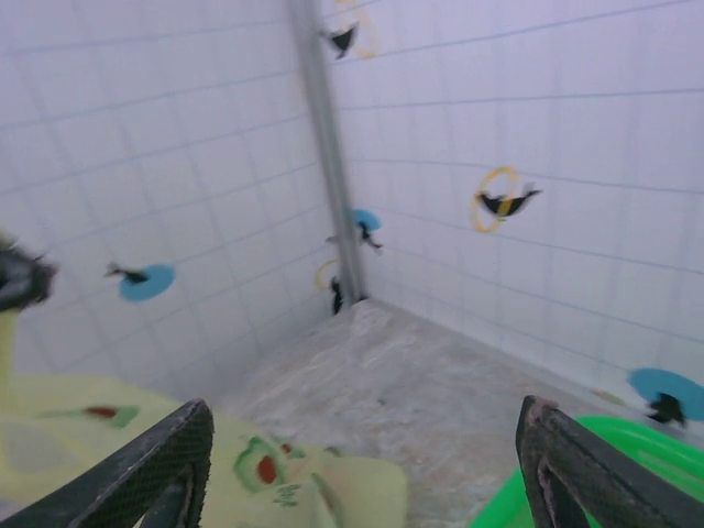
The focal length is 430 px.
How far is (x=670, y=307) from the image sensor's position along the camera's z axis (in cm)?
47.0

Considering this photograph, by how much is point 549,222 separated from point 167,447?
55.3 centimetres

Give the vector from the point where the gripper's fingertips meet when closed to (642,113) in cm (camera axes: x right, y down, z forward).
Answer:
(28.2, -18.4, 32.6)

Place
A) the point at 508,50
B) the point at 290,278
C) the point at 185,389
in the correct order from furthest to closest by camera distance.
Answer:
the point at 290,278 > the point at 185,389 > the point at 508,50

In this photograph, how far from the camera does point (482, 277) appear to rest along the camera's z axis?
665mm

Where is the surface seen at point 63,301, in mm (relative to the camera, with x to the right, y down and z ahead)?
(-410, 52, 596)

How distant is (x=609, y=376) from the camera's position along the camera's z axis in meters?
0.562

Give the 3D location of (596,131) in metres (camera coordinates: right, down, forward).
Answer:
(0.259, -0.144, 0.460)

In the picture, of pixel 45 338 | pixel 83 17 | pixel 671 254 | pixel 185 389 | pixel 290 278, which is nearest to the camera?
pixel 671 254

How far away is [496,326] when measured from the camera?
681mm

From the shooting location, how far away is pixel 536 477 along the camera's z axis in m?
0.085

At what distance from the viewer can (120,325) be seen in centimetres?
65.3

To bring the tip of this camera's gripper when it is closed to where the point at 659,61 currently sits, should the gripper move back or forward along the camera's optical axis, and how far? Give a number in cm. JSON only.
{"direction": "forward", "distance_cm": 30.0}

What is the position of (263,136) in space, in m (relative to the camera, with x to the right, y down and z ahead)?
(-0.157, -0.217, 0.729)

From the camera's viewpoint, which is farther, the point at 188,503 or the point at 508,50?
the point at 508,50

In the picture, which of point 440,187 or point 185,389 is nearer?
point 440,187

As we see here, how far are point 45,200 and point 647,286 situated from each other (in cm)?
74.7

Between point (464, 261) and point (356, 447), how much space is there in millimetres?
321

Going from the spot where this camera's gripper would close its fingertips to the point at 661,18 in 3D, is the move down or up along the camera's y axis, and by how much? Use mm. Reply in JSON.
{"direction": "up", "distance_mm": 256}

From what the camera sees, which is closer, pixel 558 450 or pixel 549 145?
pixel 558 450

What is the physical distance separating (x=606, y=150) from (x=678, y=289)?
0.169 meters

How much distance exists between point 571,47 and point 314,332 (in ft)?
1.944

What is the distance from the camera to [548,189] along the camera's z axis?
52.7 cm

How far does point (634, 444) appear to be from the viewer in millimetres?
387

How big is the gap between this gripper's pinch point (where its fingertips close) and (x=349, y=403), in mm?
557

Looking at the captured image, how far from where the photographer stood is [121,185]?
610mm

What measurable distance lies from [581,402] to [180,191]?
647 millimetres
